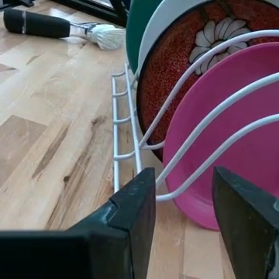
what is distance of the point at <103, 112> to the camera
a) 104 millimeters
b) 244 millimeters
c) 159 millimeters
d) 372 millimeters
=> d) 372 millimeters
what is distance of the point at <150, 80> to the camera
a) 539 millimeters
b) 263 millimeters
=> b) 263 millimeters
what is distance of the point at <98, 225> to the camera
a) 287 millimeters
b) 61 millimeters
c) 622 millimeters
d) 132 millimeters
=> b) 61 millimeters
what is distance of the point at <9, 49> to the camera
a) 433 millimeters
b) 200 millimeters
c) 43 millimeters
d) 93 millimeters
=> a) 433 millimeters
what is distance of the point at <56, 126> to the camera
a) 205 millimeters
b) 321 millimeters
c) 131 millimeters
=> b) 321 millimeters
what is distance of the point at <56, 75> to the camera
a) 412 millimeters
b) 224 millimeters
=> a) 412 millimeters
